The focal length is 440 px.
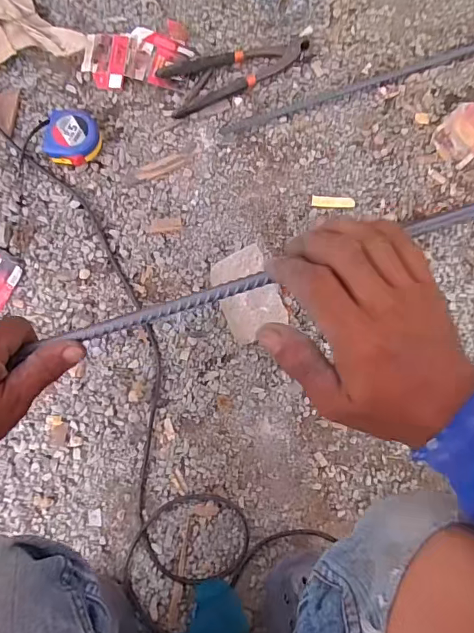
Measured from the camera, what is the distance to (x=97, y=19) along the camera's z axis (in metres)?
0.631

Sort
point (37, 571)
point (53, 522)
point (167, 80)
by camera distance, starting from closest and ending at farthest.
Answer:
1. point (37, 571)
2. point (53, 522)
3. point (167, 80)

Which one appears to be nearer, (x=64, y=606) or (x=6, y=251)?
(x=64, y=606)

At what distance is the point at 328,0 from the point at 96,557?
831mm

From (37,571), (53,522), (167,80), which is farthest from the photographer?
(167,80)

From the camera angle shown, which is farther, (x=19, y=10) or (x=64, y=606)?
(x=19, y=10)

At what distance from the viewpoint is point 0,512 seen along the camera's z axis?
0.556 m

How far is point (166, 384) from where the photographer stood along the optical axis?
58.9 cm

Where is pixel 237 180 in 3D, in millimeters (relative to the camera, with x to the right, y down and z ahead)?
(1, -192, 622)

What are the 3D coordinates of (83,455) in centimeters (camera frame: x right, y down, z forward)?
(-19.9, 18.0, 57.1)

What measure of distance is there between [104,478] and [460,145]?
673 millimetres

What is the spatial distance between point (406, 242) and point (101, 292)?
1.449 feet

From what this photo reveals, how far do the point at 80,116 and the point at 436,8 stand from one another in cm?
53.8

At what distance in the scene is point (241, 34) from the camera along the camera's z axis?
63.8 centimetres

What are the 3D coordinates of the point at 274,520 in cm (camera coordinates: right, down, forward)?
(4.9, 26.4, 57.0)

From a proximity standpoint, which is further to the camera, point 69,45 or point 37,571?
point 69,45

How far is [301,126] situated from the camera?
0.627 metres

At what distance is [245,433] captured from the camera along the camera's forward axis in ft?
1.922

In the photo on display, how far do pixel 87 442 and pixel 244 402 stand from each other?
0.211 metres

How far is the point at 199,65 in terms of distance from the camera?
0.617m

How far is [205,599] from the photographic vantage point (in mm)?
550

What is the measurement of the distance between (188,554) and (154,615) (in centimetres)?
8.2

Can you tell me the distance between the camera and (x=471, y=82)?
2.104ft
